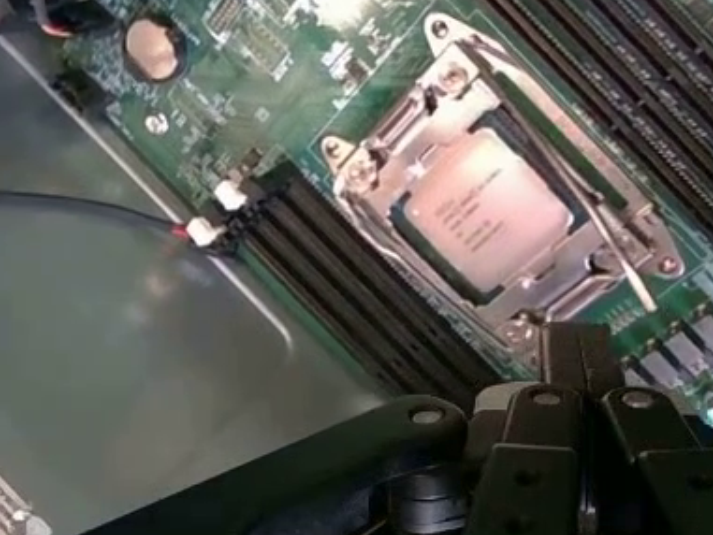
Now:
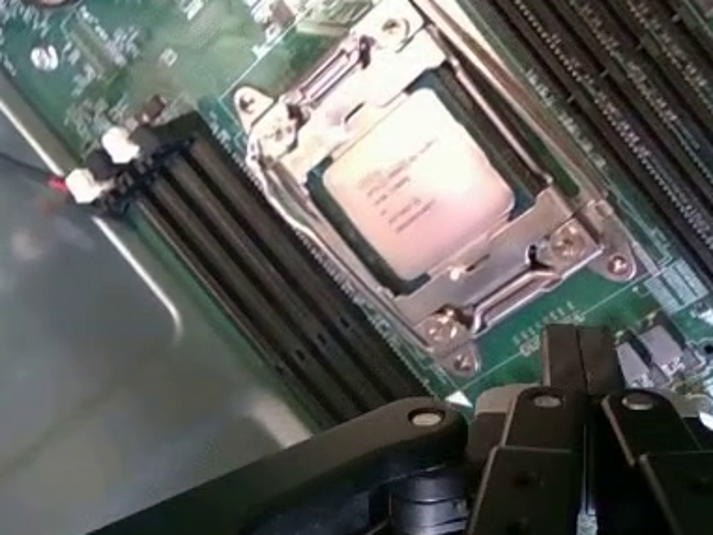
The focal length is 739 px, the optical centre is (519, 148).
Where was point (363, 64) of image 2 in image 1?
[430, 110]
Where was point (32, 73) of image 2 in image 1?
[147, 137]
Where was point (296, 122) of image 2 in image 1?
[376, 163]
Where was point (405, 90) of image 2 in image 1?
[468, 130]
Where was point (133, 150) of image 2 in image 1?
[242, 198]
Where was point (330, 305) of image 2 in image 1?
[418, 318]
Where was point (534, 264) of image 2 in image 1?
[594, 270]
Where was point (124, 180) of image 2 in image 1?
[235, 224]
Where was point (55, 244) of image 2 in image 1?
[180, 282]
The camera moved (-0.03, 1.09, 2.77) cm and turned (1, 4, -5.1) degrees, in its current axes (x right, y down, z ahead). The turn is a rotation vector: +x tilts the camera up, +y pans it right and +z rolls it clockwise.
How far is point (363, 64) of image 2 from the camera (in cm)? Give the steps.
Same point in image 1: (430, 110)
Lens distortion: small
Corrected for the turn = (430, 110) rotated by (-1, -4, 5.1) degrees = (381, 112)
Disparity in y = 112 - 64 = 48 px
Pixels from centre = 112 - 148 = -36 px
Depth = (focal length * move down - pixels from centre * move ahead) / disparity = (739 * 1.09 - (-36) * 2.77) / 48 = (805.51 - (-99.72)) / 48 = 905.23 / 48 = 18.9 cm
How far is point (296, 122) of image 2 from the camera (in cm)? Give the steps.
Same point in image 1: (376, 163)
Lens distortion: small
Corrected for the turn = (376, 163) rotated by (-1, -4, 5.1) degrees = (320, 161)
Disparity in y = 161 - 122 = 39 px
Pixels from centre = 161 - 148 = 13 px
Depth = (focal length * move down - pixels from centre * move ahead) / disparity = (739 * 1.09 - 13 * 2.77) / 39 = (805.51 - 36.01) / 39 = 769.5 / 39 = 19.7 cm
